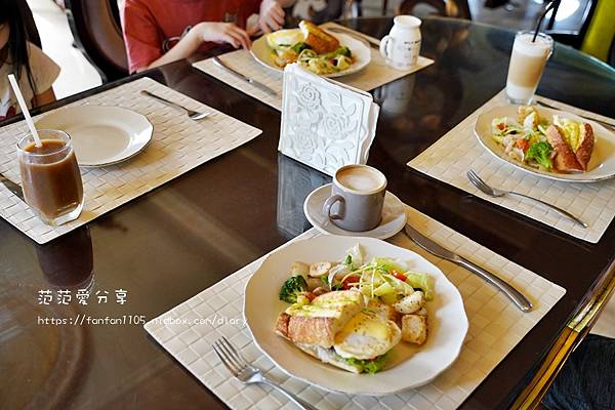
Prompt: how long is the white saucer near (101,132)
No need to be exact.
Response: 17 centimeters

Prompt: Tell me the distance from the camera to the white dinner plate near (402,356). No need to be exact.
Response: 109 centimeters

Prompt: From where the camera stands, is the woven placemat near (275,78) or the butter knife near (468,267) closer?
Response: the butter knife

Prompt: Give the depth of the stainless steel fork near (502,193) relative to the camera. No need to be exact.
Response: 137 centimeters

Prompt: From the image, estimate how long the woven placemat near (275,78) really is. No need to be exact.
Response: 42 centimeters

